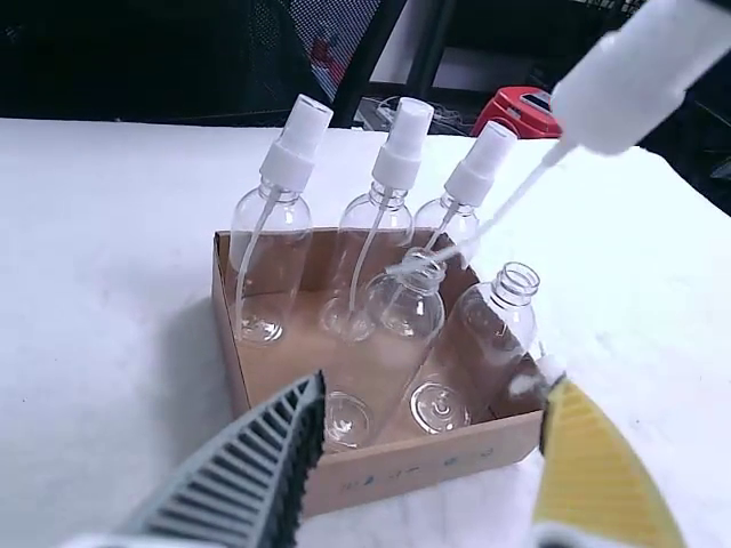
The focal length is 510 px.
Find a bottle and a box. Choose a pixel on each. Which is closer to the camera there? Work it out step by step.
Bottle: pixel (272, 223), depth ≈ 26.8 cm
Box: pixel (409, 459), depth ≈ 24.2 cm
Comparison: 24.2 < 26.8
Closer: box
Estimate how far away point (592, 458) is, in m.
0.094
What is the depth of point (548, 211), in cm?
54.6
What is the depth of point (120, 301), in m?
0.330
